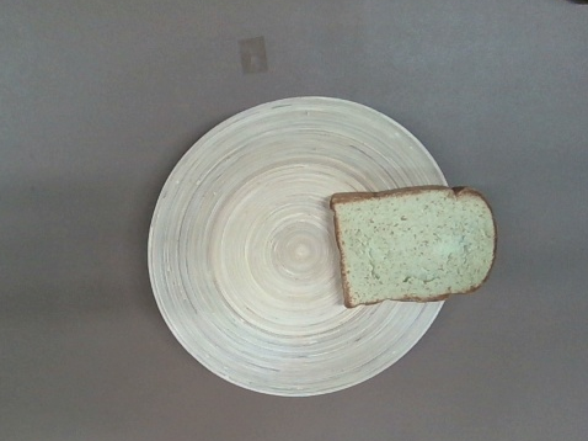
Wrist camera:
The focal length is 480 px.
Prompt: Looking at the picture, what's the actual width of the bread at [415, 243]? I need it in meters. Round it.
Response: 0.14 m

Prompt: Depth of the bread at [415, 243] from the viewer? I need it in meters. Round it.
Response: 0.45 m

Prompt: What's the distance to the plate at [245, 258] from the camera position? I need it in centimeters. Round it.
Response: 49 cm

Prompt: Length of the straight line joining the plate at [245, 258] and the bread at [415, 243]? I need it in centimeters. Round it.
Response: 17 cm

